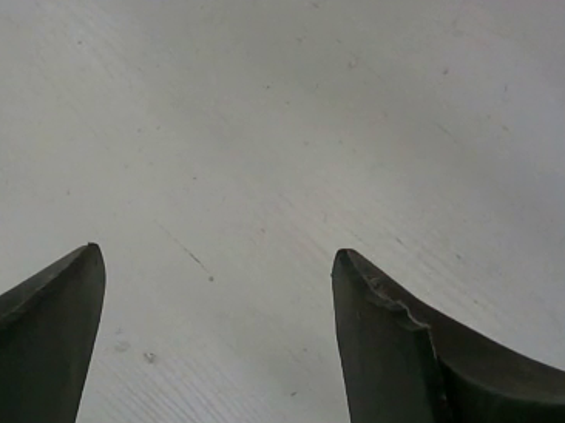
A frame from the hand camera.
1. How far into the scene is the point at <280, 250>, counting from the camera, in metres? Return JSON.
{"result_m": 0.298}
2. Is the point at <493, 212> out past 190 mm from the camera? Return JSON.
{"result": true}
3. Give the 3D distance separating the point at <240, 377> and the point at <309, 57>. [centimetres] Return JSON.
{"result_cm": 16.6}
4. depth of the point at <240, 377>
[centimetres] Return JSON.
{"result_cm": 28.7}
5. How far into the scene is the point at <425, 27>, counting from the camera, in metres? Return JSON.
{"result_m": 0.317}
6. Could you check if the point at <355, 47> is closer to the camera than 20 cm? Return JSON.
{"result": false}
